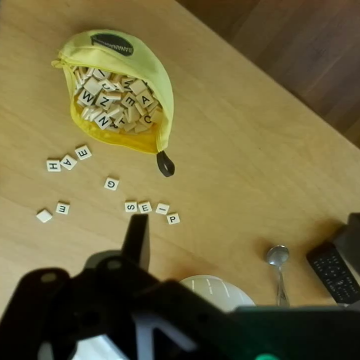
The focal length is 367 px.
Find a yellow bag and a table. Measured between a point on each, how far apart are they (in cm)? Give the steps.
Yellow bag: at (152, 68), depth: about 45.4 cm
Table: at (258, 165), depth: about 57.8 cm
Difference across the image: about 19.5 cm
Depth difference = 57.8 - 45.4 = 12.4 cm
Straight-line distance = sqrt(difference across the image^2 + depth difference^2) = sqrt(19.5^2 + 12.4^2) = 23.1 cm
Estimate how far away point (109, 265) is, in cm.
11.3
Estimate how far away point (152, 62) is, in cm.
46.0
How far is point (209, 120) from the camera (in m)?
0.535
